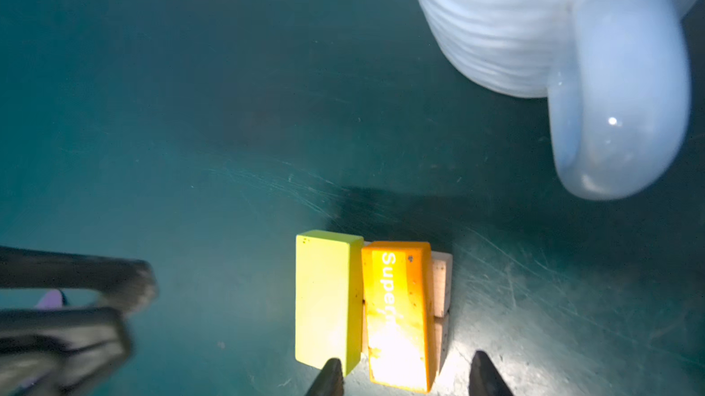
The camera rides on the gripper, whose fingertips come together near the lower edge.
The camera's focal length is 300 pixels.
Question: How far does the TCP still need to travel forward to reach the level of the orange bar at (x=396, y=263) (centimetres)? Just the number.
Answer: 4.1

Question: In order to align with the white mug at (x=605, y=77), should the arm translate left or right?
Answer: right

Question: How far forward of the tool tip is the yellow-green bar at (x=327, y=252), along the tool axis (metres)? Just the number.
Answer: 0.053

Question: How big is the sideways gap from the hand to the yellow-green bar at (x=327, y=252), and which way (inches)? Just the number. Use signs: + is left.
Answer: 1.2

